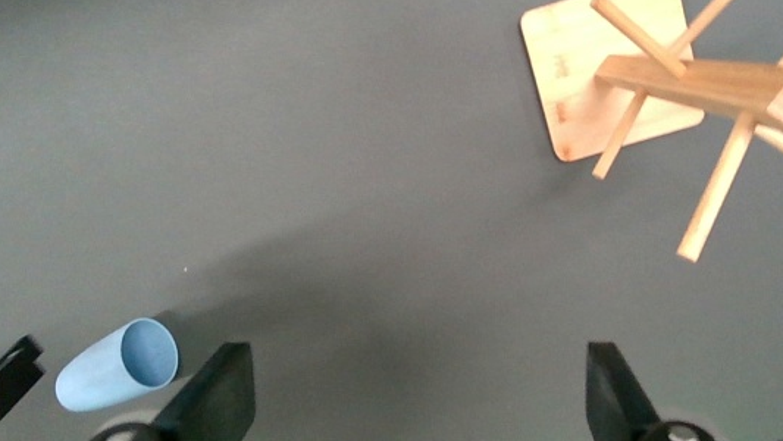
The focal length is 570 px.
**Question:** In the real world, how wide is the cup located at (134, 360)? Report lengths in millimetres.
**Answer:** 69 millimetres

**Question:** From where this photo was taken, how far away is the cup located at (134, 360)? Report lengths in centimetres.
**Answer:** 62.1 centimetres

